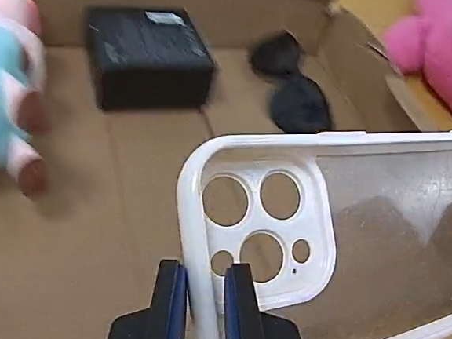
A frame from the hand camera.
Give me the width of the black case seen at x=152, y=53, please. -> 4.1 inches
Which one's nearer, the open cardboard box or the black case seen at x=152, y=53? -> the open cardboard box
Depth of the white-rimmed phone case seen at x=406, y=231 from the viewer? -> 6.3 inches
